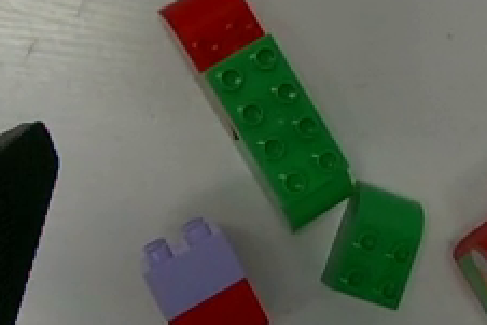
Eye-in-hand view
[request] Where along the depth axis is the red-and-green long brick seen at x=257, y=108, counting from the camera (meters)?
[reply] 0.328 m.
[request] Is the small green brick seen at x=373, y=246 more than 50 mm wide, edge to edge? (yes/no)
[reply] No.
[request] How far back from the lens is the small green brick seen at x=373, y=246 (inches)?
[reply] 14.0 in.
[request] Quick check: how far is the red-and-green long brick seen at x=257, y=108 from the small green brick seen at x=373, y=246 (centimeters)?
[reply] 8.2 cm.
